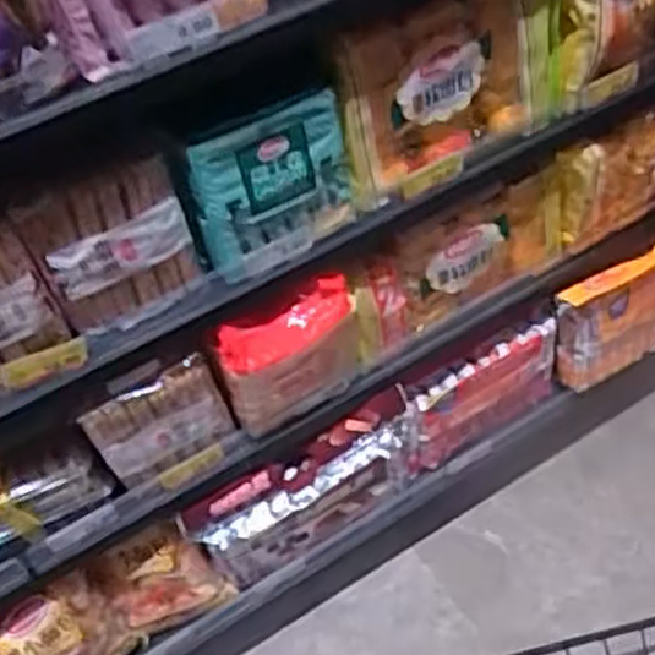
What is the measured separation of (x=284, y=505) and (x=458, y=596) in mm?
350

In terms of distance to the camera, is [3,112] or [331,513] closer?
[3,112]

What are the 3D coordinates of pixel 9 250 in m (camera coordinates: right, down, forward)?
(-0.313, -0.075, 0.963)

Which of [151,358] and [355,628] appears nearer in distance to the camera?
[151,358]

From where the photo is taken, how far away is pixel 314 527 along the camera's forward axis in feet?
4.516

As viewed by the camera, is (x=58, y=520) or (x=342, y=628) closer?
(x=58, y=520)

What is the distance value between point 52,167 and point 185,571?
657 millimetres

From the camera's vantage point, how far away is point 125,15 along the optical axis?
87.9 cm

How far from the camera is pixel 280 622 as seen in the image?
4.916ft

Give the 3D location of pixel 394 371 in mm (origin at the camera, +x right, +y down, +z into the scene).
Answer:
(99, 65, 1352)

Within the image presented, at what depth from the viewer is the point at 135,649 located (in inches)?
53.88

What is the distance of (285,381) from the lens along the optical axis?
1.178 m

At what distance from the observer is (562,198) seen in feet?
4.370

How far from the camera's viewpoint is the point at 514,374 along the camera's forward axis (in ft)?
4.839

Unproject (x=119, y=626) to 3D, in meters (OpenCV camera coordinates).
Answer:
(-0.299, 0.433, 1.357)

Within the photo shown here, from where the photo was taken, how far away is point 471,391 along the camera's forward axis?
1.448 meters

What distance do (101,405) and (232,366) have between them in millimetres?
158

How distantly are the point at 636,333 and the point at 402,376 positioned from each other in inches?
16.35

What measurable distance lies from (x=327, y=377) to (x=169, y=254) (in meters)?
0.318

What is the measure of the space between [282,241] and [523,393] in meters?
0.588

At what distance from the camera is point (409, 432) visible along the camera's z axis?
4.523ft

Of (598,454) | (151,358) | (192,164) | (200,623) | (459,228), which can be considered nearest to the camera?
(192,164)

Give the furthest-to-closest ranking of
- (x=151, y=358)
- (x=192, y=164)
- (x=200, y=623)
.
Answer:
(x=200, y=623) > (x=151, y=358) > (x=192, y=164)
